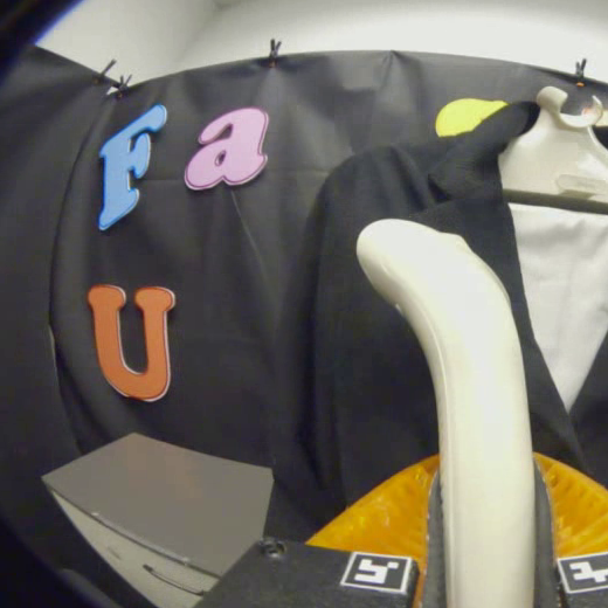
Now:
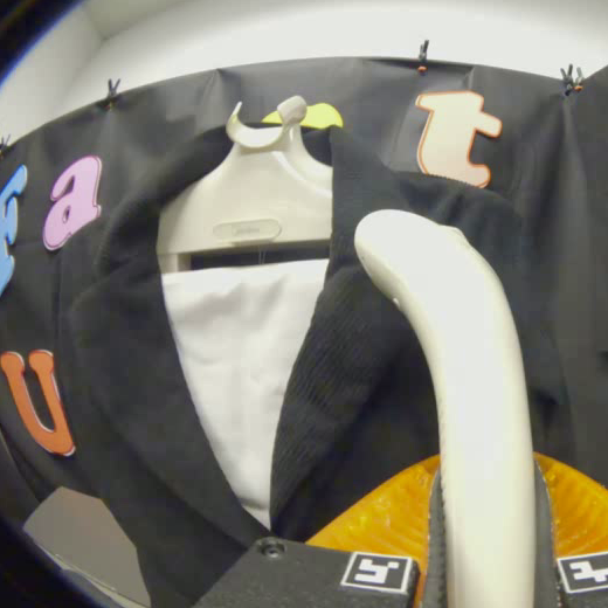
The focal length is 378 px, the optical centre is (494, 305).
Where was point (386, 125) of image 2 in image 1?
hidden
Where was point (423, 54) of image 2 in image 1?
[580, 71]
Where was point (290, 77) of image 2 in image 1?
[466, 72]
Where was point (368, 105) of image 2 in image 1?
hidden
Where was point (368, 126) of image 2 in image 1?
hidden
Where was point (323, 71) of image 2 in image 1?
[496, 72]
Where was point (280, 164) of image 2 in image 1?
[592, 145]
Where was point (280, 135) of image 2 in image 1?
[585, 123]
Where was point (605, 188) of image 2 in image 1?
out of view
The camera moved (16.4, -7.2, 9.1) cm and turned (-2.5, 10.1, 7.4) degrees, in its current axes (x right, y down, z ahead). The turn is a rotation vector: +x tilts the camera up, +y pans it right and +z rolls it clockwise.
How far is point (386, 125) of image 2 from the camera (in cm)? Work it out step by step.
Match in image 1: hidden, so can't triangulate
Depth by eye ~ 65.7 cm
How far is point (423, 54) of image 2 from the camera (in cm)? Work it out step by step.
Match in image 1: (580, 71)
Lens distortion: too large to triangulate
Depth by eye ~ 68.4 cm
